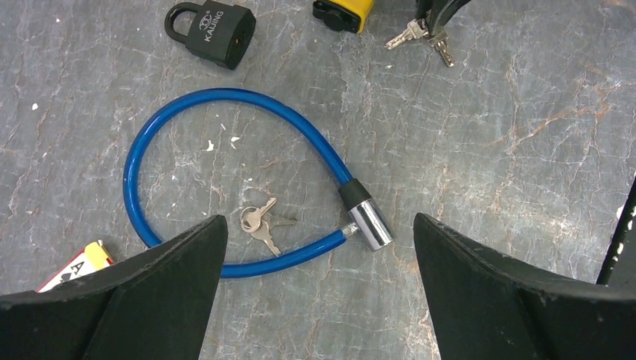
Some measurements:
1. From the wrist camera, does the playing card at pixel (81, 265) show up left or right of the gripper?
Left
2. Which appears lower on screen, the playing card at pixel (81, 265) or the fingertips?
The playing card at pixel (81, 265)
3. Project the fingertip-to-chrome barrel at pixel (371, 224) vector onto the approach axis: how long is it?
58 mm
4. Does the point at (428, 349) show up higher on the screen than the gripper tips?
No
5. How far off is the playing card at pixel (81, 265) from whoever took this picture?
287 mm
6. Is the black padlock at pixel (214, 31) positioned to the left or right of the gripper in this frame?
Left
